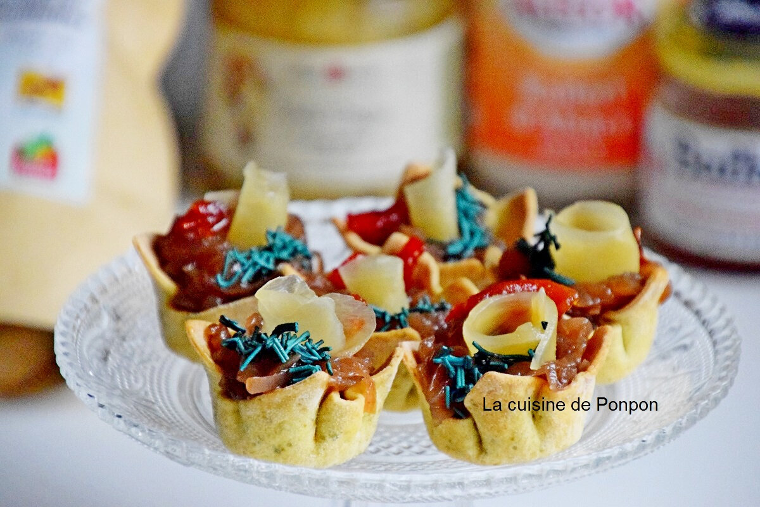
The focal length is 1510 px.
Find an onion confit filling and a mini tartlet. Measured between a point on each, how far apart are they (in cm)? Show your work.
Onion confit filling: at (287, 360), depth ≈ 36.1 cm
Mini tartlet: at (304, 402), depth ≈ 35.9 cm
Gap across the image ≈ 1.1 cm
Depth gap = 36.1 - 35.9 = 0.2 cm
Distance = sqrt(gap across the image^2 + depth gap^2) = sqrt(1.1^2 + 0.2^2) = 1.1 cm
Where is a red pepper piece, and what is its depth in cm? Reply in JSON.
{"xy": [514, 287], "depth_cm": 38.8}
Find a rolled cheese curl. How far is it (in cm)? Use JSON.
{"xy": [514, 325], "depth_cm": 38.0}
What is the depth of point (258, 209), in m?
0.433
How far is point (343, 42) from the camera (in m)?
0.568
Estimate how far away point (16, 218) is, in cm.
51.2
